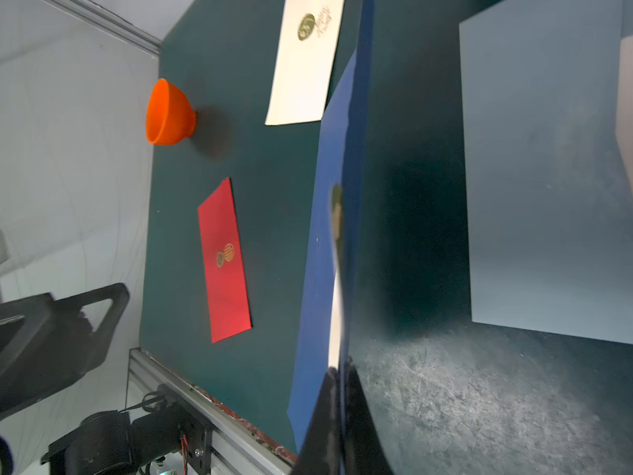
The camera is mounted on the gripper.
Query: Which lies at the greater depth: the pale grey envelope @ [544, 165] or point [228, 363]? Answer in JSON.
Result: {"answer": "point [228, 363]"}
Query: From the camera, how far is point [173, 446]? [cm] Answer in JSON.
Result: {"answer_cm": 44.3}
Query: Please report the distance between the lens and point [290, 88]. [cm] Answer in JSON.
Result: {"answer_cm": 34.2}
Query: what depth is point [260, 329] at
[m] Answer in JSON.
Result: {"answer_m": 0.353}
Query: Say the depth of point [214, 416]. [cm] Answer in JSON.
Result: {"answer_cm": 41.0}
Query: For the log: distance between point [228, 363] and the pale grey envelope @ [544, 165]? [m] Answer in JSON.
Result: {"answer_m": 0.417}
